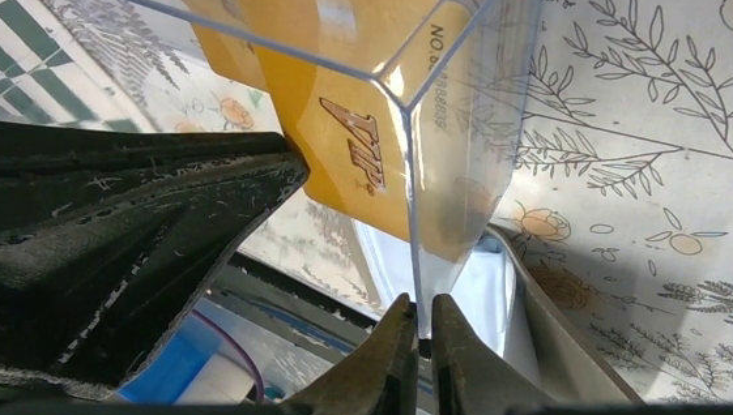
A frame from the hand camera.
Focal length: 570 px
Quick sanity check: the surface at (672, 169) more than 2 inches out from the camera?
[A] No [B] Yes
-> B
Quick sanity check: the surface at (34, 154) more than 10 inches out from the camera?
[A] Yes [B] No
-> B
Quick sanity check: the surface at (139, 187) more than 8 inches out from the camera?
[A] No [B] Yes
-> A
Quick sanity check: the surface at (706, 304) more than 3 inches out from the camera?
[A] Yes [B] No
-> A
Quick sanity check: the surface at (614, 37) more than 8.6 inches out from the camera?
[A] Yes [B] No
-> B
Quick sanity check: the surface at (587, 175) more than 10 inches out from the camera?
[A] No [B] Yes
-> A
